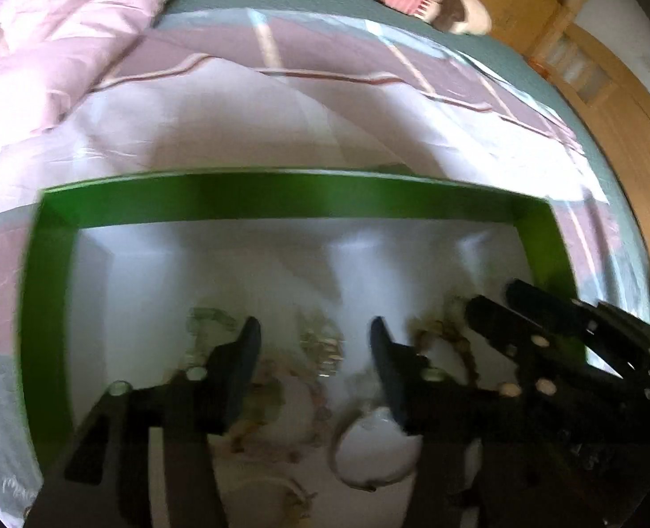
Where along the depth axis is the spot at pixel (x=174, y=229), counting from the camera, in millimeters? Roughly 110 millimeters.
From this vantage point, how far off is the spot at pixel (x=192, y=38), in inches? Roughly 8.8 inches.
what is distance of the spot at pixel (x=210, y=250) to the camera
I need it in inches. Roughly 5.5 inches.
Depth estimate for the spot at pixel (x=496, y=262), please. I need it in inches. Roughly 7.2 inches.
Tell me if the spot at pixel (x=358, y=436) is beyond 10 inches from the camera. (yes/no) No.
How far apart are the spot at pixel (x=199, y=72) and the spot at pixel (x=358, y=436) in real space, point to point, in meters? Roughly 0.314 meters.
